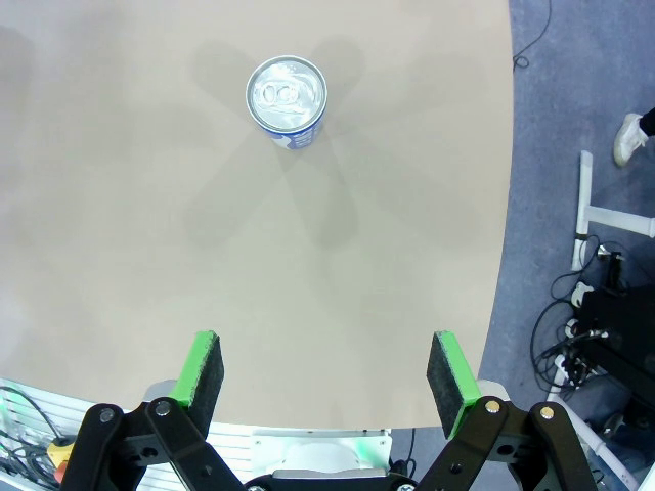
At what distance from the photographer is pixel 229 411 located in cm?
41.8

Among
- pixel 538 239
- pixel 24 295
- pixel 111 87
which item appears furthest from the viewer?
pixel 538 239

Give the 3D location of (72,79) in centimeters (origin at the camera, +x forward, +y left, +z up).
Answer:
(32.5, 29.6, 20.2)

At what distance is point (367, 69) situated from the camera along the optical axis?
0.35m

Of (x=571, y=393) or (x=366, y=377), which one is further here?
(x=571, y=393)

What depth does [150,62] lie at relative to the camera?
0.33m

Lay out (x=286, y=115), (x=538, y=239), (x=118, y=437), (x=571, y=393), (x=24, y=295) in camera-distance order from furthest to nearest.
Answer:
(x=571, y=393) > (x=538, y=239) > (x=24, y=295) > (x=286, y=115) > (x=118, y=437)

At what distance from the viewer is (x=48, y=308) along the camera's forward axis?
14.91 inches

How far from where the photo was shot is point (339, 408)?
0.42 meters

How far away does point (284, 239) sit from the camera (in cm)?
37.8

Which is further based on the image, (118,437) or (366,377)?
(366,377)

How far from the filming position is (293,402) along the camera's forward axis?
41.9 centimetres

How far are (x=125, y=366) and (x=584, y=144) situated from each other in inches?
67.55

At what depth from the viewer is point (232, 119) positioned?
0.35m

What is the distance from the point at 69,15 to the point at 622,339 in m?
1.71

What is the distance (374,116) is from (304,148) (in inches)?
3.06

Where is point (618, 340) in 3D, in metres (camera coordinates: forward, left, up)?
(1.071, -1.092, -0.325)

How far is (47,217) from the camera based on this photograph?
35.6 cm

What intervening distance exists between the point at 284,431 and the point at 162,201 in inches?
16.55

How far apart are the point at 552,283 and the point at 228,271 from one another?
1.47 metres

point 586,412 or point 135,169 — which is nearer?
point 135,169

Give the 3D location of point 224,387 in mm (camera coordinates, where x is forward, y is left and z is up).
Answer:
(410, 122, -158)

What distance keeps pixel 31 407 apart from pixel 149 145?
663 millimetres
